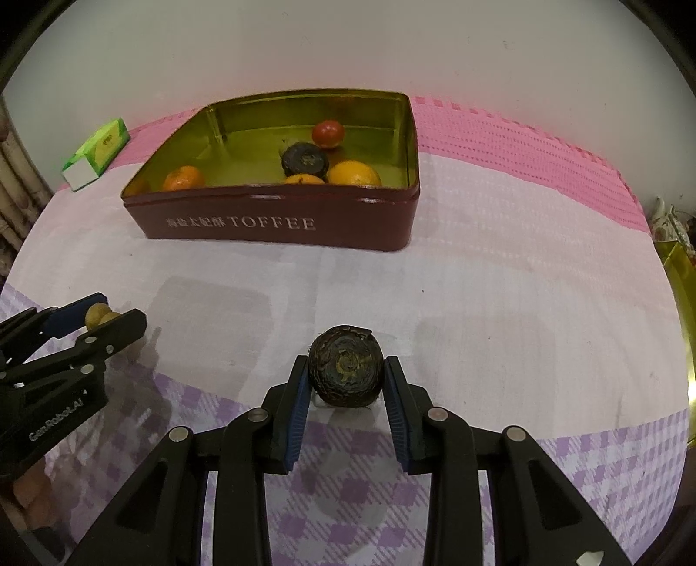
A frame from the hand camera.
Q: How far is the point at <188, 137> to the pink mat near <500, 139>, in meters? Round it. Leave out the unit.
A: 0.37
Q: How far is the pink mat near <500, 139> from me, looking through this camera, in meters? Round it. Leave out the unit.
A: 0.26
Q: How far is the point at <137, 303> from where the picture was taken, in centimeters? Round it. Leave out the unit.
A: 16
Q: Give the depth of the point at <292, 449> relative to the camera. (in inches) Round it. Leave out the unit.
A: 3
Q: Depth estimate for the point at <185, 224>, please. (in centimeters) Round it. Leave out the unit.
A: 17
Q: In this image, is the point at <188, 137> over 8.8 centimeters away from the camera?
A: yes
